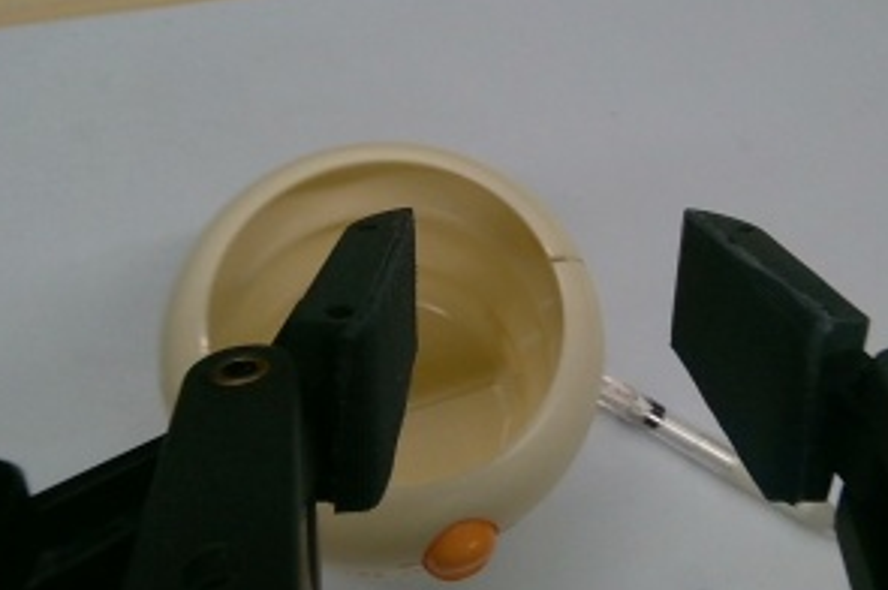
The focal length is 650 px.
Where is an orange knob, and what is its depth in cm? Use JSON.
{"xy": [462, 549], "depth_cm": 13.0}
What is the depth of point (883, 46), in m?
0.361
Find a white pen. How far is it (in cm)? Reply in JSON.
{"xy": [624, 401], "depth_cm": 24.3}
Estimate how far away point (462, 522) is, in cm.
13.1
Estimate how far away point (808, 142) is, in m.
0.318
